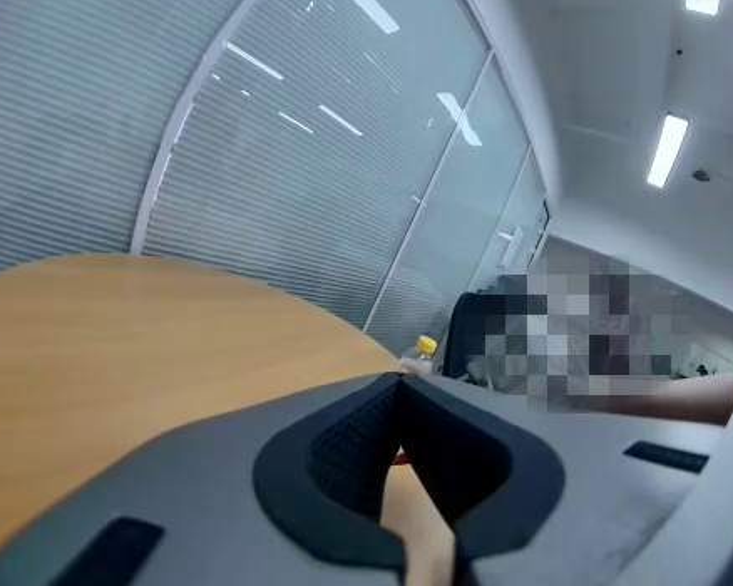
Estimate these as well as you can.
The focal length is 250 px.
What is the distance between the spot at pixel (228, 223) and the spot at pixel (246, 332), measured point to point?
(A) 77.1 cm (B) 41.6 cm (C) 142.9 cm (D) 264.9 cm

(B) 41.6 cm

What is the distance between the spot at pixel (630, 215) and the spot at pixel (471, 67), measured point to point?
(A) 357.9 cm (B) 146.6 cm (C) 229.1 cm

(A) 357.9 cm

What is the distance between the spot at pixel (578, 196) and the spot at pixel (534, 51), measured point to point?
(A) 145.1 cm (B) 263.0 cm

(B) 263.0 cm

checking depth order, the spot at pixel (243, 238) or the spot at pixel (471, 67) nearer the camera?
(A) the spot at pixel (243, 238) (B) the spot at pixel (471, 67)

(A) the spot at pixel (243, 238)

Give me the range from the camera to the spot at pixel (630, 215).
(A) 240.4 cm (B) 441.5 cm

(A) 240.4 cm

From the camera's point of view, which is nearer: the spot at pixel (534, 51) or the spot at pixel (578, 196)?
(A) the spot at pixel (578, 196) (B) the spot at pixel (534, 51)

(B) the spot at pixel (534, 51)

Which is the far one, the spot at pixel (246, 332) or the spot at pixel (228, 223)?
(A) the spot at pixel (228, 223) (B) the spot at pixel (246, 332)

(A) the spot at pixel (228, 223)

